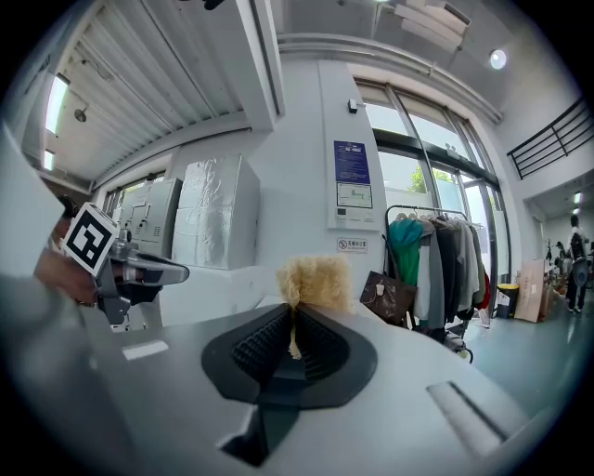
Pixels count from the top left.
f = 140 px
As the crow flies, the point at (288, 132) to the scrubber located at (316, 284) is 61.4 inches.
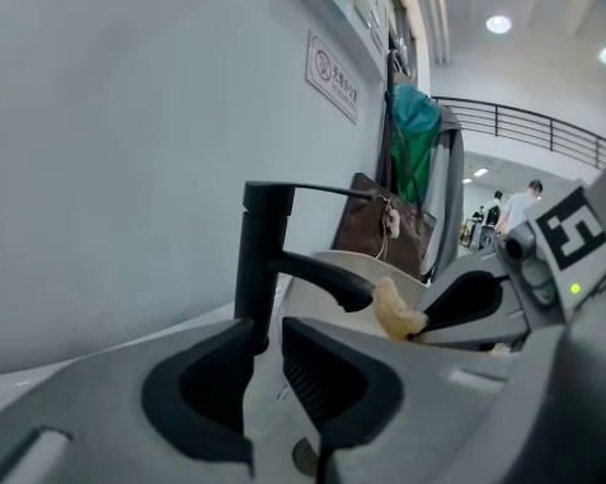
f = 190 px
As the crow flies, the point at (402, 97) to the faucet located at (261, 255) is 31.8 inches.
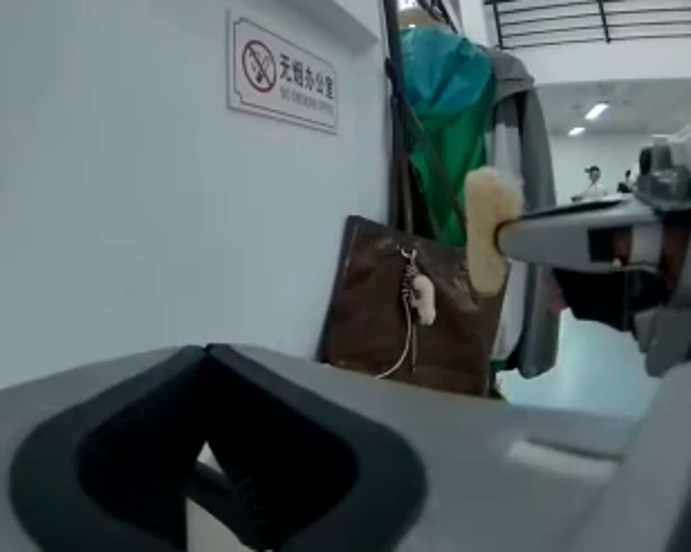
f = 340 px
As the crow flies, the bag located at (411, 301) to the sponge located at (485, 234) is 12.4 inches.
